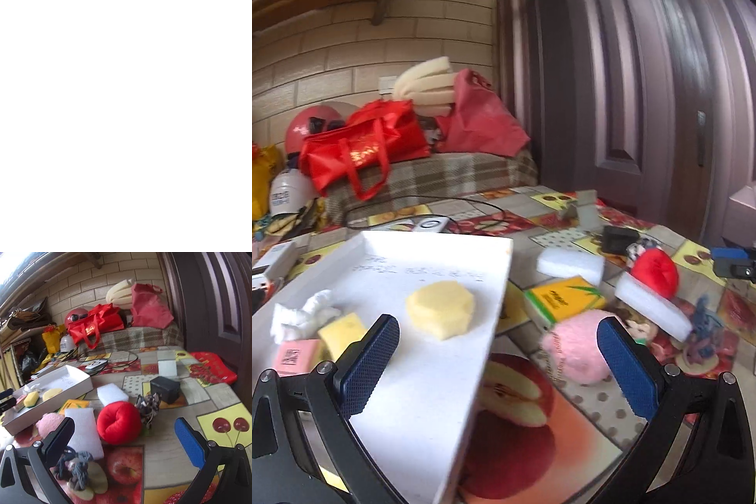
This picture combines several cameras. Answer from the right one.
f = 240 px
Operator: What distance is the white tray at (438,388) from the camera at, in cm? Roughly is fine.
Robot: 16 centimetres
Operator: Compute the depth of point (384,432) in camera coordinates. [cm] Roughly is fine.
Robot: 11 centimetres
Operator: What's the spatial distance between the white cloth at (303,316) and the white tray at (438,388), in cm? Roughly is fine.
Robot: 15 centimetres
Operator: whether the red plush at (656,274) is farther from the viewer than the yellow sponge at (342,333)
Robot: yes
